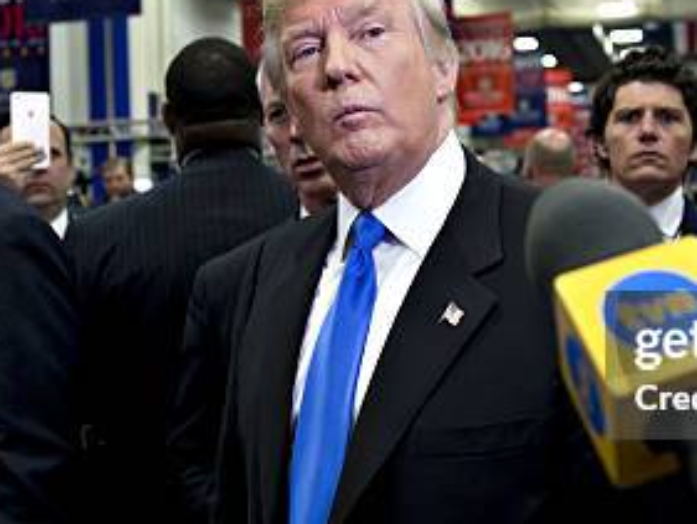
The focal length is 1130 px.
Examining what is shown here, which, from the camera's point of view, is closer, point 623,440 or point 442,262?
point 623,440

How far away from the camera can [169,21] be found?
51.1 ft

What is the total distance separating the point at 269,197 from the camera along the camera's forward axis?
123 inches

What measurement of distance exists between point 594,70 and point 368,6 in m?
26.4

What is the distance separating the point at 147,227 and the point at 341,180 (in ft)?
4.76

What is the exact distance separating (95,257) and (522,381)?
1.87 m

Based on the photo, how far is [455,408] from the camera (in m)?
1.40

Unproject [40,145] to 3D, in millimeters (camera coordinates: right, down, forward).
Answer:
(-961, -370, 3659)

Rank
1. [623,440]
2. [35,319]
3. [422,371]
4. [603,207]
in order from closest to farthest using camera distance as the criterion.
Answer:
[623,440] < [603,207] < [422,371] < [35,319]

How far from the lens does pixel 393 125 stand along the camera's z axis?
162 centimetres

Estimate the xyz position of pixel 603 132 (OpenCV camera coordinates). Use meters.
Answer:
(0.83, -0.42, 3.59)

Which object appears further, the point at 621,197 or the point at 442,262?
the point at 442,262

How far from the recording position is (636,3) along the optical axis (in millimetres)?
17826

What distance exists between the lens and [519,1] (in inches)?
733

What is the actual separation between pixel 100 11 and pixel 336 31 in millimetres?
5959

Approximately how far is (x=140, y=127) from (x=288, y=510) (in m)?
7.65

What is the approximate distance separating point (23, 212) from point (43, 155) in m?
1.11

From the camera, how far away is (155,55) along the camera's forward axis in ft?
49.8

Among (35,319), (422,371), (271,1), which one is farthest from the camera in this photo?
(35,319)

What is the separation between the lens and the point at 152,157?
31.7ft

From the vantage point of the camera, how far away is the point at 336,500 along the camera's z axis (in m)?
1.44

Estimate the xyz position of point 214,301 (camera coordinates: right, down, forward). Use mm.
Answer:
(-256, 75, 2234)
